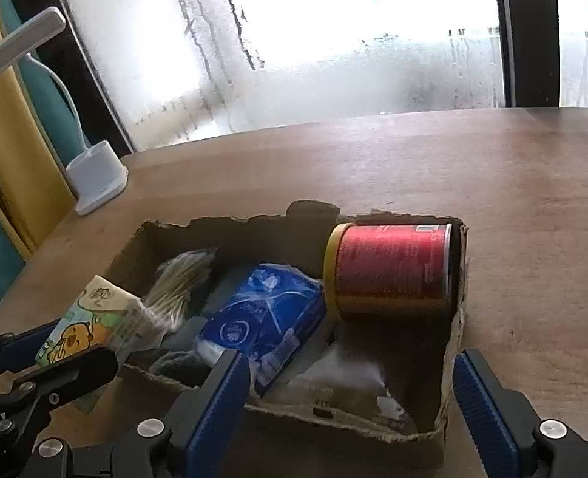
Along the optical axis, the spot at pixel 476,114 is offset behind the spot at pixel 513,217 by 145 millimeters.
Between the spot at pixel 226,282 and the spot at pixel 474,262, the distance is 182 millimeters.
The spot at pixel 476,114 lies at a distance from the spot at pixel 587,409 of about 378 millimeters.
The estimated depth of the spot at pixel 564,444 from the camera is 57 millimeters.
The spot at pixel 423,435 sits 118 millimeters from the camera.
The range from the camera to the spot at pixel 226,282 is 268 millimeters.
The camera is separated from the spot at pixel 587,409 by 144 millimeters.
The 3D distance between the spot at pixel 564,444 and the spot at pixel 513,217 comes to 253 millimeters.
